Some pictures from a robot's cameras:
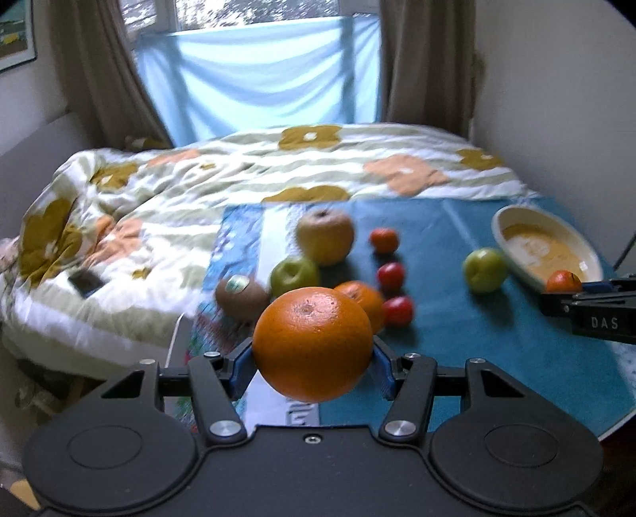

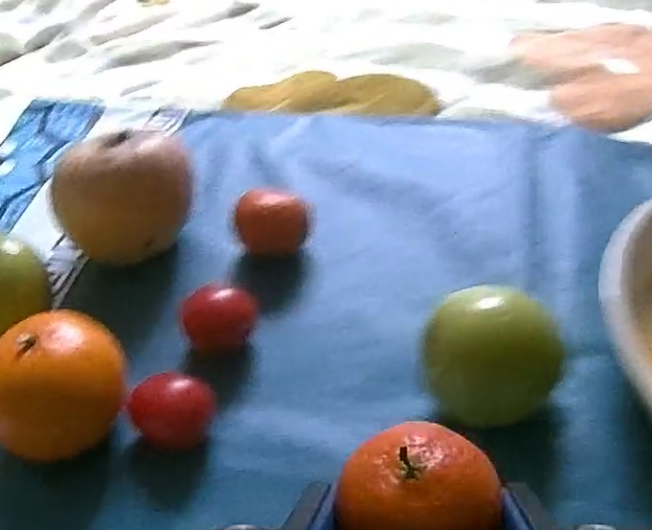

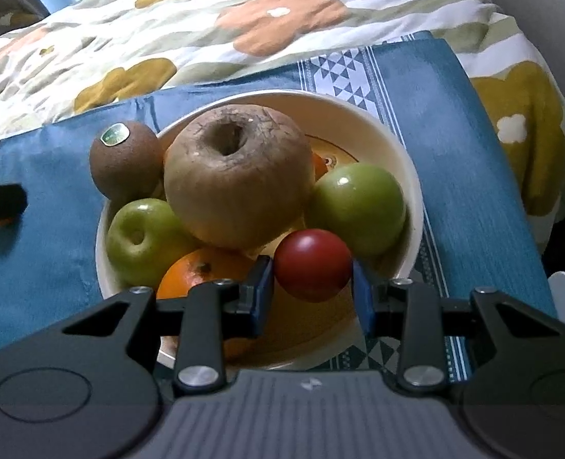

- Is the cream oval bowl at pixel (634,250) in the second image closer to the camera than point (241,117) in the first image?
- Yes
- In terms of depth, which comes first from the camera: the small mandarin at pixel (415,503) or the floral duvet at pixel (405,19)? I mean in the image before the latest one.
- The small mandarin
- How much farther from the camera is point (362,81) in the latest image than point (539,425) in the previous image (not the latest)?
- 4 cm
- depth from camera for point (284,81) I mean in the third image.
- 33 cm
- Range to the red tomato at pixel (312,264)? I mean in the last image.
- 13 cm
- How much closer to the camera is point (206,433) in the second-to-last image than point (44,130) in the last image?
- 9 cm
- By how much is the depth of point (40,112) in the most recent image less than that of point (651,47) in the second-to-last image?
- 12 cm
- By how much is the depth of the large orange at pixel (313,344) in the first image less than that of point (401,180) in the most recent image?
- 10 cm
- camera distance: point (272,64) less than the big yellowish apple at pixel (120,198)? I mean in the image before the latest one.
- No
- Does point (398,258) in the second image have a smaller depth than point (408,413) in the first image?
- No
